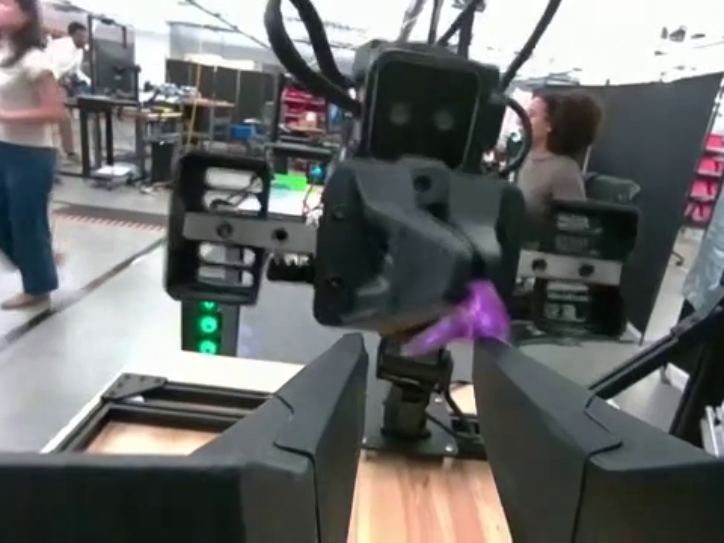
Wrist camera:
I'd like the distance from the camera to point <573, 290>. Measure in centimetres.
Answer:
21.1 cm
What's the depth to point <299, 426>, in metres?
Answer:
0.065 m
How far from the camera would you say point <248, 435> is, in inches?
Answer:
2.5 in
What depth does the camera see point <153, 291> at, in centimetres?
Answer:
315.2 cm
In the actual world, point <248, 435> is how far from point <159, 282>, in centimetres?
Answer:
349.2 cm
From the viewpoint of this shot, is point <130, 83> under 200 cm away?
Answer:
No
